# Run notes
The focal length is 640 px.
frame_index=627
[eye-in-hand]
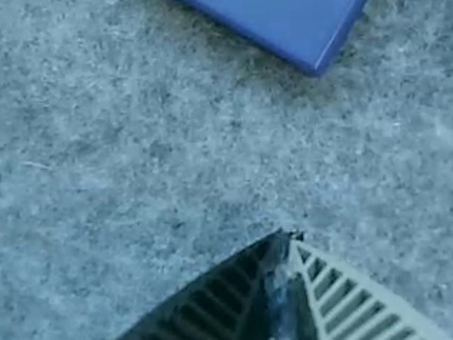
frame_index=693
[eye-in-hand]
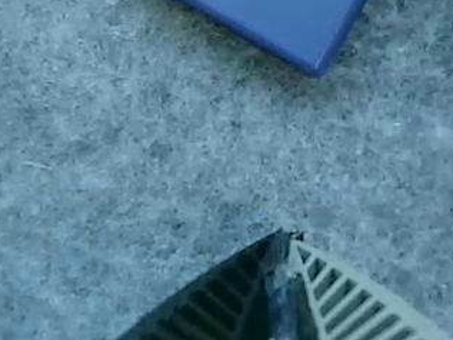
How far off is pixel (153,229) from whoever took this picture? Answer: approx. 140 mm
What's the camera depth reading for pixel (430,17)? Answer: approx. 128 mm
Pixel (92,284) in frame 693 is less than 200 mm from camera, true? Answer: yes
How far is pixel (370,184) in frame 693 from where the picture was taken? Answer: approx. 129 mm
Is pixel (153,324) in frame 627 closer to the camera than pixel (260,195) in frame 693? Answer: yes
